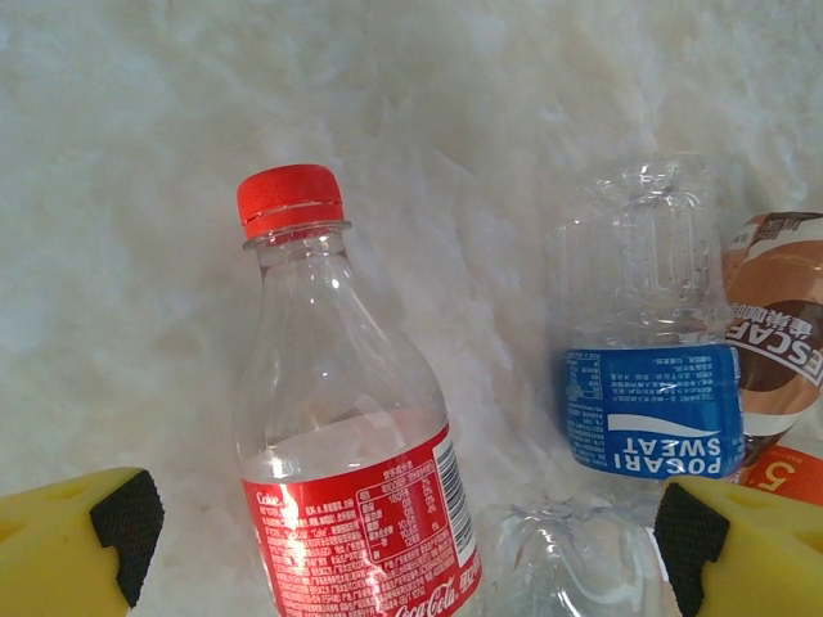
If the brown Nescafe bottle at pixel column 778, row 328 and the blue-labelled Pocari Sweat bottle at pixel column 650, row 411 swapped places, on which side of the blue-labelled Pocari Sweat bottle at pixel column 650, row 411 would the brown Nescafe bottle at pixel column 778, row 328 then be in the image, right or left? Return JSON. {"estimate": "left"}
If a right-to-left scan line sweeps across the photo, does it pass the gripper before or after the blue-labelled Pocari Sweat bottle at pixel column 650, row 411? Return JSON. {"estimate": "after"}
